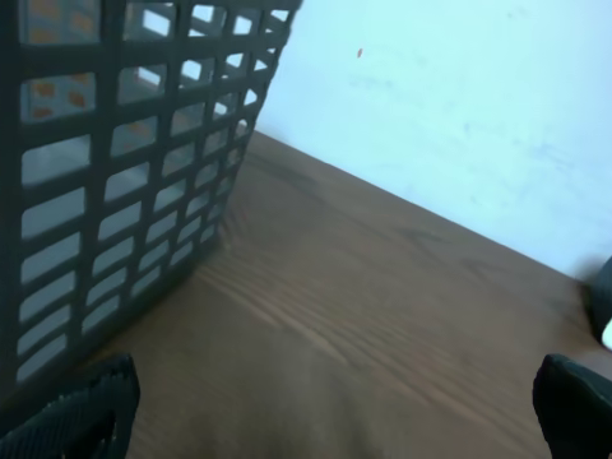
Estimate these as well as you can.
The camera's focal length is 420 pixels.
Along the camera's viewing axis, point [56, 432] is 76 millimeters out.
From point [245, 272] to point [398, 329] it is 147 millimeters.
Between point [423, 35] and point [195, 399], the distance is 490 millimeters.
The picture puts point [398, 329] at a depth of 369 millimeters.
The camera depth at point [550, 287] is 516 millimeters.
